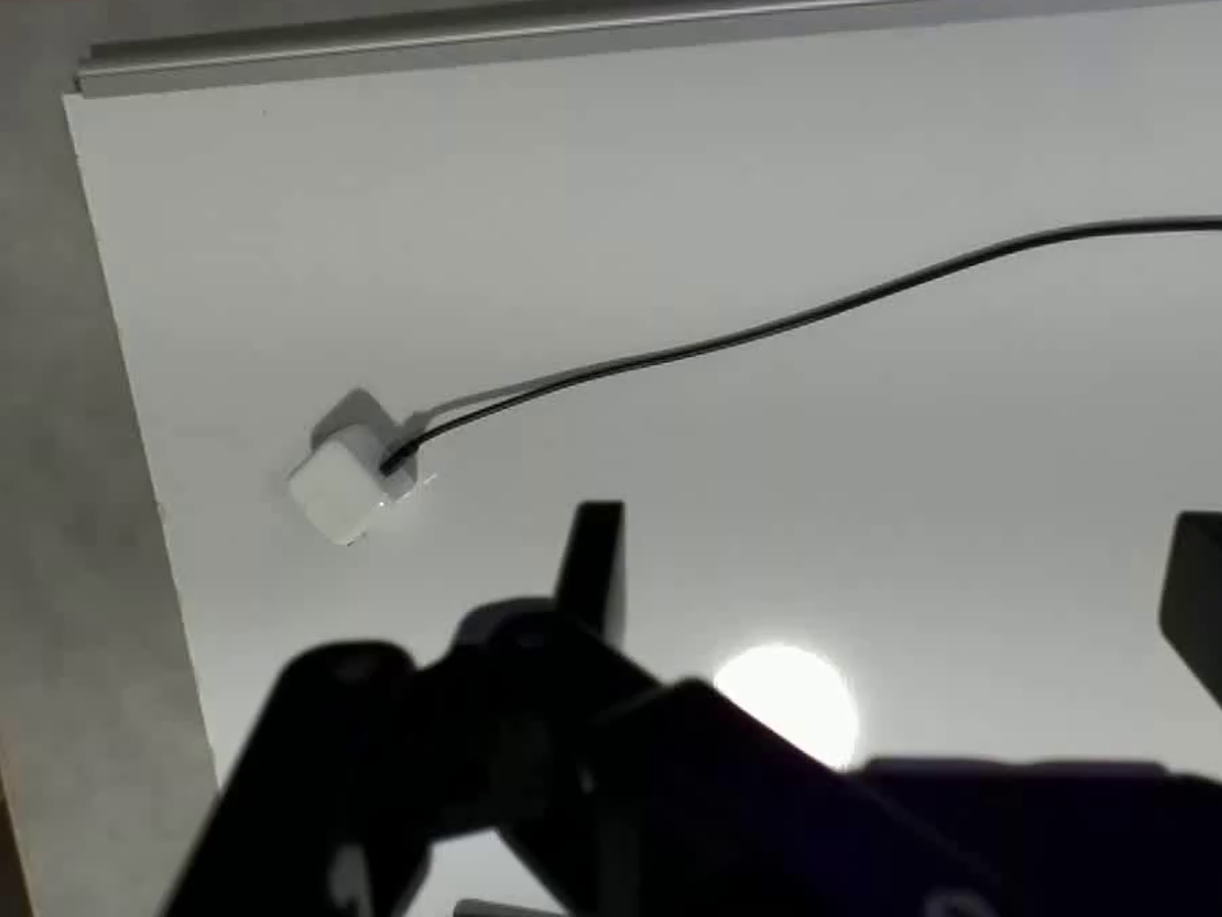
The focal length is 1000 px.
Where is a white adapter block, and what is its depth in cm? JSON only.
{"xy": [339, 489], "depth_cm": 48.3}
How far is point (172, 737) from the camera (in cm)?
59.9
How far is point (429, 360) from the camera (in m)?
0.489
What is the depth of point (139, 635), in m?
0.583
